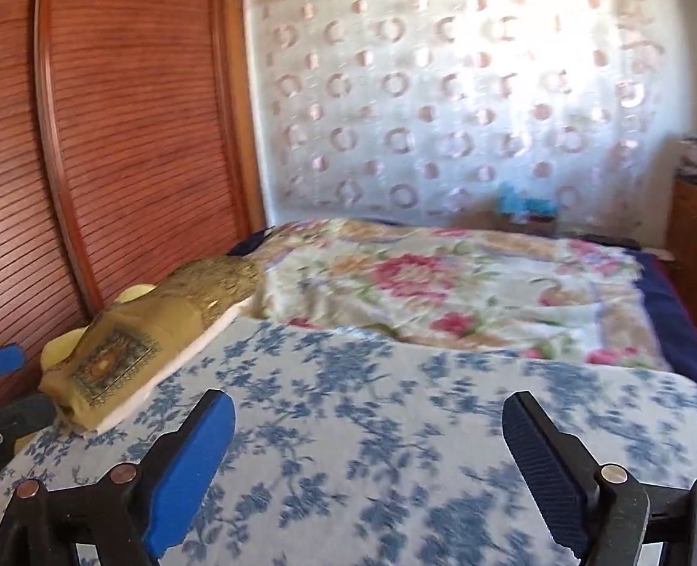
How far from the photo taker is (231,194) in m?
1.319

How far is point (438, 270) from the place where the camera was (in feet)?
3.780

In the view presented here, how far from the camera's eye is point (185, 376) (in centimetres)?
38.2

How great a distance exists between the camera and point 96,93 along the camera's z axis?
0.718 meters

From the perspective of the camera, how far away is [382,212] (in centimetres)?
214.7

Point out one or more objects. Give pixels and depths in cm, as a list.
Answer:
- board [402, 490]: 24.2 cm

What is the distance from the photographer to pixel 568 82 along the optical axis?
4.868ft

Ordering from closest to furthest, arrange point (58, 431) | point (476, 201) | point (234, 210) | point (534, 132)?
point (58, 431) < point (234, 210) < point (534, 132) < point (476, 201)

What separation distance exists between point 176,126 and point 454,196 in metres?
1.446

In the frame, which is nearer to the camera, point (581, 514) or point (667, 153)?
point (581, 514)

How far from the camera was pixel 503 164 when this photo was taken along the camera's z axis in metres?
1.805

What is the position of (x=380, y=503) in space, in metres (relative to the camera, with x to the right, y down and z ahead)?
(0.021, 0.152, 0.235)

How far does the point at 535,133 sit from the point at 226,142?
4.753 ft

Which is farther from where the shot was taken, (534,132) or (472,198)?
(472,198)

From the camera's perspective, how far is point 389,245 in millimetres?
1323

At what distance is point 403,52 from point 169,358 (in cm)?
189.1

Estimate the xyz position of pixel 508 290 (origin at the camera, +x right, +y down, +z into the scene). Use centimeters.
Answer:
(44.2, 1.9, 100.6)

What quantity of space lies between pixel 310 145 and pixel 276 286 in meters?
1.297
